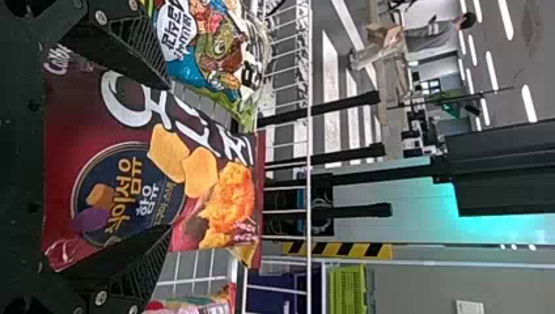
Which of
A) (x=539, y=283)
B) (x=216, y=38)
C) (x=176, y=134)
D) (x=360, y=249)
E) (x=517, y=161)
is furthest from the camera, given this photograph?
(x=360, y=249)

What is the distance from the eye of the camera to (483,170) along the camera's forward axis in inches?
40.20

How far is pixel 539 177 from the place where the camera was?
0.986 metres

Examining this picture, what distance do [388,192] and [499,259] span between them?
2.248 feet

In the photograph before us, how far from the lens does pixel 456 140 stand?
112.8 centimetres

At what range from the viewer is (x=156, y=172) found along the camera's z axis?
186mm

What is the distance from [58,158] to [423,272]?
191.9cm

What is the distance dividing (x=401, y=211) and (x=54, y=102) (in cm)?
198.0

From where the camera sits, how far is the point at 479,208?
107.6cm

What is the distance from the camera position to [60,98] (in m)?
0.140

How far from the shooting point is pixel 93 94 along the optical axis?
0.506 ft

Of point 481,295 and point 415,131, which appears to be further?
point 415,131

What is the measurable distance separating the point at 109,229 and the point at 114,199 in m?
0.018

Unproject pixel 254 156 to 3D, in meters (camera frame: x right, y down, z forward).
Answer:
(-0.029, 0.001, 0.304)

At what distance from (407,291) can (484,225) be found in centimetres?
58.5

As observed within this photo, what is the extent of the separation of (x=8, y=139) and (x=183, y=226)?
0.474 feet

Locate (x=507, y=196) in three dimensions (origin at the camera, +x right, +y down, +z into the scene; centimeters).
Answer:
(81.9, 15.0, 102.3)

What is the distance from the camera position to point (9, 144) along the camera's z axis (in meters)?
0.086

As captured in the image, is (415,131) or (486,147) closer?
(486,147)

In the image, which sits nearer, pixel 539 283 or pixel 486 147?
pixel 486 147

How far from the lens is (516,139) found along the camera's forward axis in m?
1.029

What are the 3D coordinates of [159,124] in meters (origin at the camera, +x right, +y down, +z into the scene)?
(-0.082, -0.021, 0.190)

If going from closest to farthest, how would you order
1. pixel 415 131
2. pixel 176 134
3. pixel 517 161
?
1. pixel 176 134
2. pixel 517 161
3. pixel 415 131
